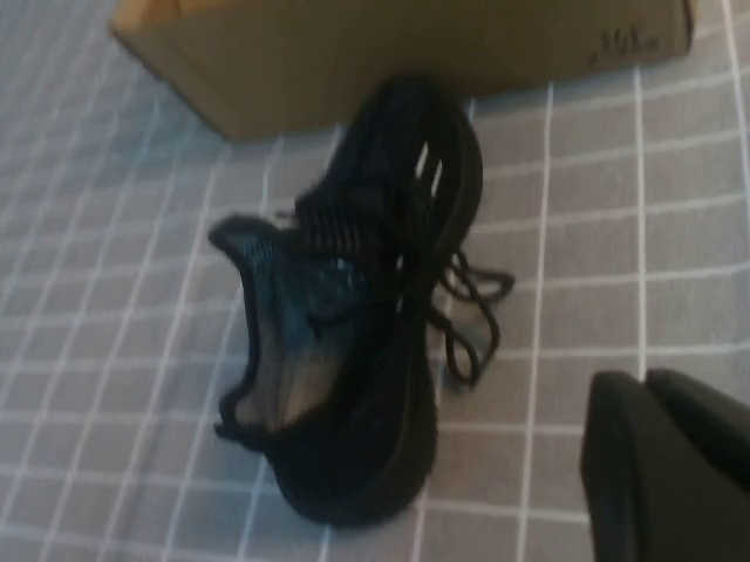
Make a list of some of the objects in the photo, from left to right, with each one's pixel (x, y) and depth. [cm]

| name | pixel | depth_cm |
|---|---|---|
| brown cardboard box | [252, 68] | 41.6 |
| black shoe | [335, 392] | 33.1 |

